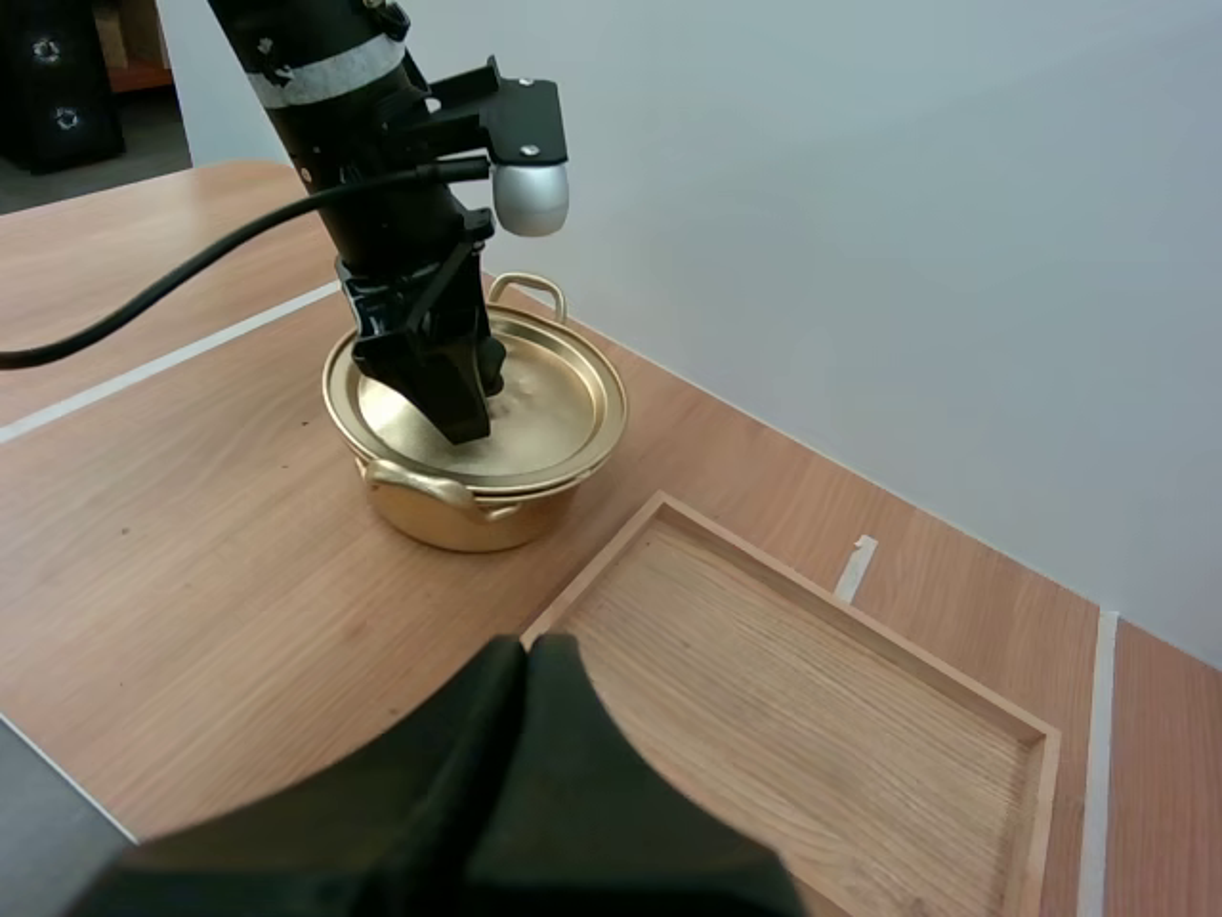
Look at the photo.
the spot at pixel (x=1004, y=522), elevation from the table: 0.023 m
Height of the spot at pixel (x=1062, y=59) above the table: 0.284 m
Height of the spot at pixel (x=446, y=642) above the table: 0.000 m
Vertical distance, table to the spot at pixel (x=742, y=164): 0.173 m
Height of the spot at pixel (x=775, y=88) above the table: 0.223 m
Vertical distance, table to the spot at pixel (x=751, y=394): 0.018 m
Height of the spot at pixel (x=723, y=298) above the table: 0.080 m
